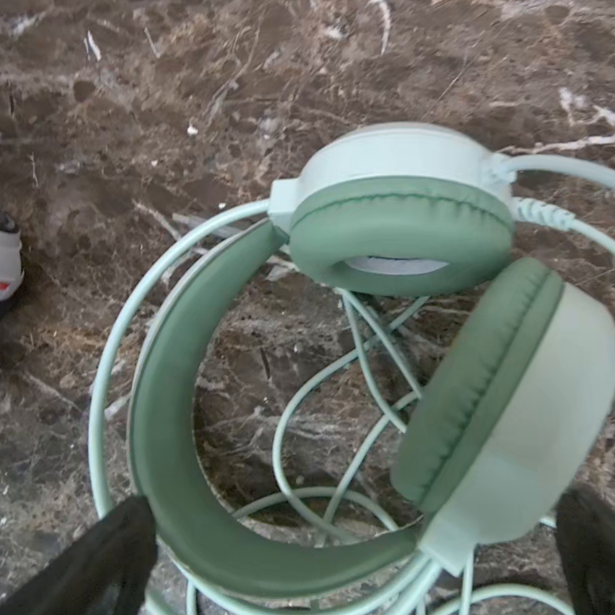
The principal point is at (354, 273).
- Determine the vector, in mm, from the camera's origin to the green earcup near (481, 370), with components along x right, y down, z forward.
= (38, 27, 129)
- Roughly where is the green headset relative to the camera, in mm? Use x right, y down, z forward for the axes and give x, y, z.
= (13, -19, 148)
